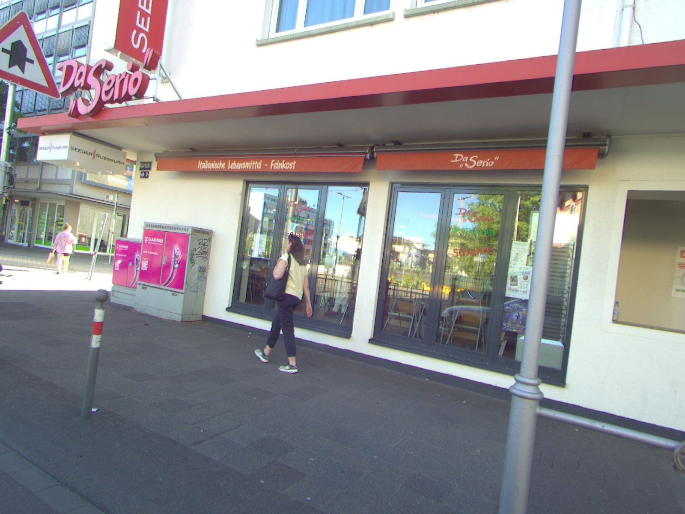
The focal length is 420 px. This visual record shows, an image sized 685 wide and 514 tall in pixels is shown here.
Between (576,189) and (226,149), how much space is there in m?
6.07

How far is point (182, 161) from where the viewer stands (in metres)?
8.29

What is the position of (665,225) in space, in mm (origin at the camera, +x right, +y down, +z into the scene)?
(4899, -456, 6330)

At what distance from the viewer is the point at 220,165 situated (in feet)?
25.5

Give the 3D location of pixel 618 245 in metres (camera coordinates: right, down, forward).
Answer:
(3.26, -0.14, 4.92)

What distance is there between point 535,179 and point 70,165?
8.97 m

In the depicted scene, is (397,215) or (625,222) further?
(397,215)

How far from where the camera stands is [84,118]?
25.6ft

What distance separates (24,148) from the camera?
28723 millimetres

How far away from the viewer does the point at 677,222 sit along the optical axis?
6259mm

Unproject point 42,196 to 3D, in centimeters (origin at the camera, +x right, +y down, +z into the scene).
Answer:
(-1692, -325, 2424)

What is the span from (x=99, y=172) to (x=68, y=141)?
1104mm

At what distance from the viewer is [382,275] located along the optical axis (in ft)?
21.2

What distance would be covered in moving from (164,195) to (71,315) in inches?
117

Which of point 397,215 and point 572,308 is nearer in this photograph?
point 572,308

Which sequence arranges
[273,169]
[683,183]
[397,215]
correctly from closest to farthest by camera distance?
[683,183] → [397,215] → [273,169]

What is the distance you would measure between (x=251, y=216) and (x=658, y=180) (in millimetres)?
6374

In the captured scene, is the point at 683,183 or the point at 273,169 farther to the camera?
the point at 273,169

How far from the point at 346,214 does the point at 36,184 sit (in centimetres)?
2222

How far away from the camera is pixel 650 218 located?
21.1ft

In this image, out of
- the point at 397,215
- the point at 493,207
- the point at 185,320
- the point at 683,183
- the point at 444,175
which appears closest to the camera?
the point at 683,183

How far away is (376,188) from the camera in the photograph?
654 cm

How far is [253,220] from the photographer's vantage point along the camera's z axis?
8.25 metres
